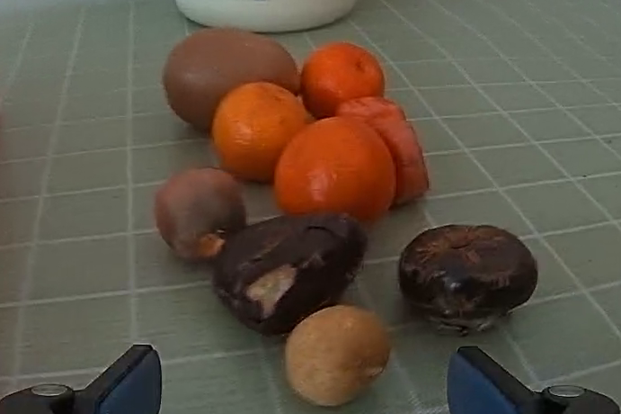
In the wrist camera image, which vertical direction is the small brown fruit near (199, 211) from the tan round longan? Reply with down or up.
up
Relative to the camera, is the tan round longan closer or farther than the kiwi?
closer
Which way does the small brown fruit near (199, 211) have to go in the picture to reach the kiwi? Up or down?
up
